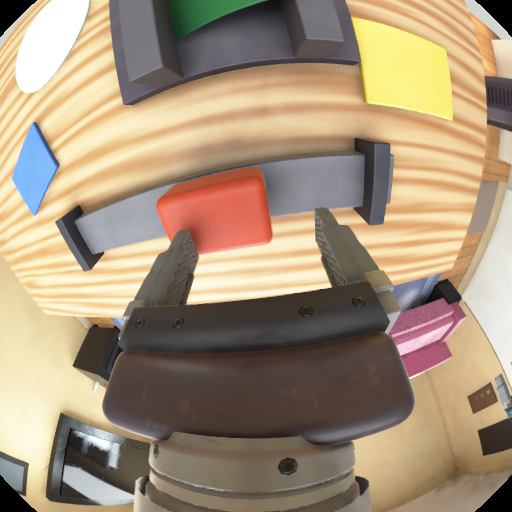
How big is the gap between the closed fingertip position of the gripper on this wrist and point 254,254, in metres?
0.119

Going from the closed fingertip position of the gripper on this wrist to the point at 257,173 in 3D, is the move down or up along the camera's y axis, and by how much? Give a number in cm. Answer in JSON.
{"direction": "up", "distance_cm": 4.6}

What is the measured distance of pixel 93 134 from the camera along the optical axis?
0.159m

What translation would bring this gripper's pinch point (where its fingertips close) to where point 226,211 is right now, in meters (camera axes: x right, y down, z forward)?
(-0.020, -0.016, -0.005)

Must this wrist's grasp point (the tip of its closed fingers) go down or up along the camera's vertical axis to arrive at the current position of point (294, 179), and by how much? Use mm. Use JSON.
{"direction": "up", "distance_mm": 58}

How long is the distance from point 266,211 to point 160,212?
0.084 meters

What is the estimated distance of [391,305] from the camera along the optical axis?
0.213ft

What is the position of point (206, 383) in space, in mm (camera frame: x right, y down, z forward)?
(-13, 34, 45)

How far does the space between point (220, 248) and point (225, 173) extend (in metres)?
0.065

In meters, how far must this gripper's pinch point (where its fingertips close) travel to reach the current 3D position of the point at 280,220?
0.097

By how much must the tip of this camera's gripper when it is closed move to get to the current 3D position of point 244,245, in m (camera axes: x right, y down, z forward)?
(-0.007, 0.008, 0.014)

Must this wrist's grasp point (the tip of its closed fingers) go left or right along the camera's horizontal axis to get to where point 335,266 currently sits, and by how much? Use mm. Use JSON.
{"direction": "right", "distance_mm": 47}

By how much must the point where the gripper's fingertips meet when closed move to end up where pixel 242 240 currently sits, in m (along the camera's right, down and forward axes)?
(-0.008, 0.004, 0.011)

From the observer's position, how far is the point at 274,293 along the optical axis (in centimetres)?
31.6

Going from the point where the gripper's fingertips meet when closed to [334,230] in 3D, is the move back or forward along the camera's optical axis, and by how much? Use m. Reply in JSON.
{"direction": "back", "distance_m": 0.041}

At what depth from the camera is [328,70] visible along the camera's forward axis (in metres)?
0.135

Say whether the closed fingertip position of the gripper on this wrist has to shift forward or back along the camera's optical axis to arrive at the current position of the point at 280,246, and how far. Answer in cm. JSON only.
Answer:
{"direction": "forward", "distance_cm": 11.1}

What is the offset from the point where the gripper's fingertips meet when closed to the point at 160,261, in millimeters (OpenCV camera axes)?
(-57, 20, -36)

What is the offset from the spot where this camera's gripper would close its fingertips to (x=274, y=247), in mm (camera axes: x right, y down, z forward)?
(27, 6, 112)

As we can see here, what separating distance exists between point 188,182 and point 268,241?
0.088 meters
